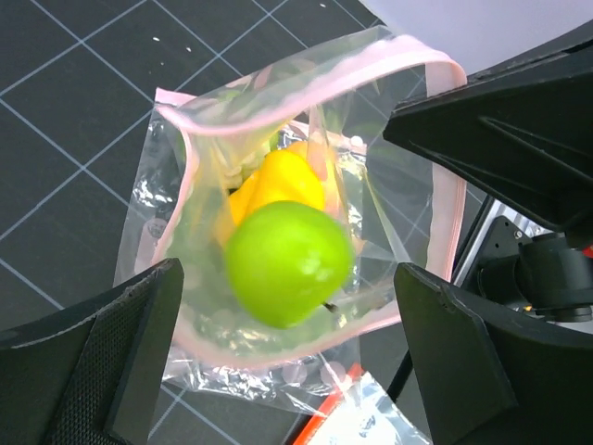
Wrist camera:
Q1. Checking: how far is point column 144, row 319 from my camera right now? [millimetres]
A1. 111 millimetres

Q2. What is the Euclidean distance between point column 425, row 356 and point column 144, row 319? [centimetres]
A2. 9 centimetres

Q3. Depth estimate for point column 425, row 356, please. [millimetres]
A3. 116 millimetres

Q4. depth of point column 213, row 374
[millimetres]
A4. 346 millimetres

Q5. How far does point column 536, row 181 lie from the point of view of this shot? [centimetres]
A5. 14 centimetres

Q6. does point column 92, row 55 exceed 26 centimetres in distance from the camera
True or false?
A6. true

